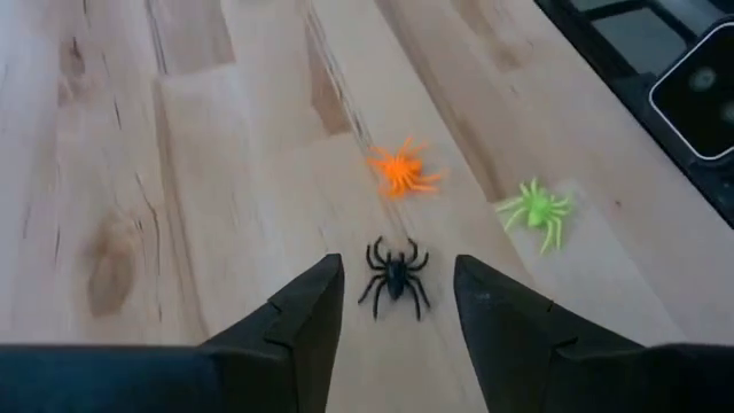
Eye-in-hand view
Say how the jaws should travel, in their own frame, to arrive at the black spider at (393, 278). left: 0.001 m; down: 0.019 m; forward: 0.031 m
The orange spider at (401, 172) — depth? 0.167 m
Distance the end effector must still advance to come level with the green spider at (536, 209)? 0.056 m
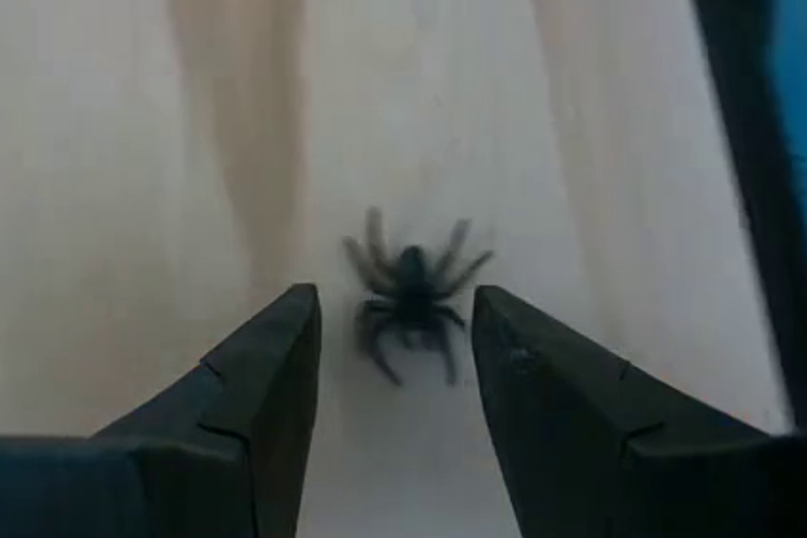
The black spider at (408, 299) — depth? 0.124 m
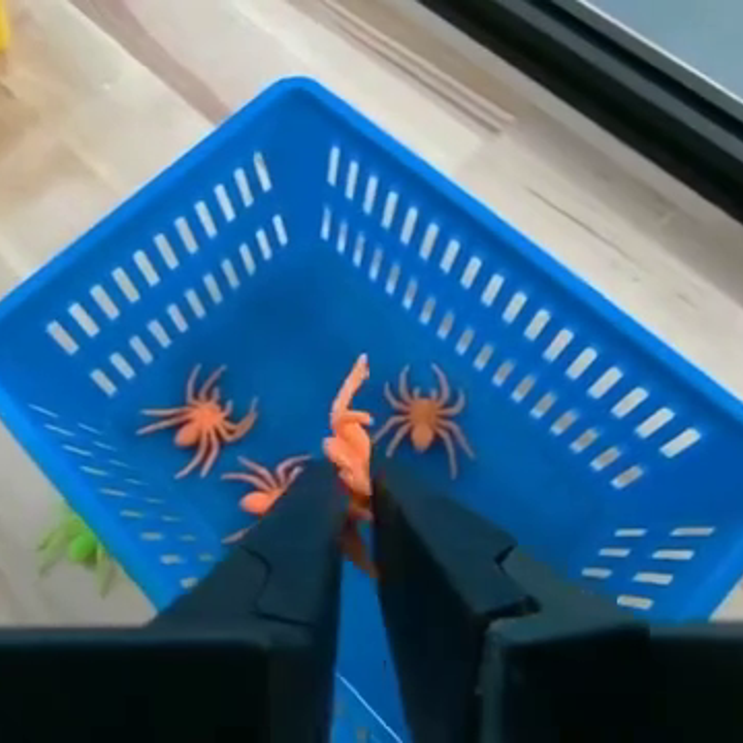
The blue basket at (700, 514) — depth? 0.148 m
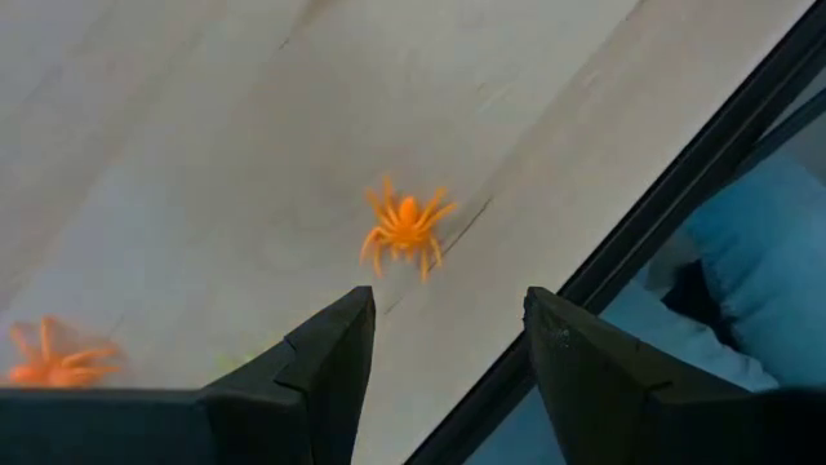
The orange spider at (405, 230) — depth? 0.136 m
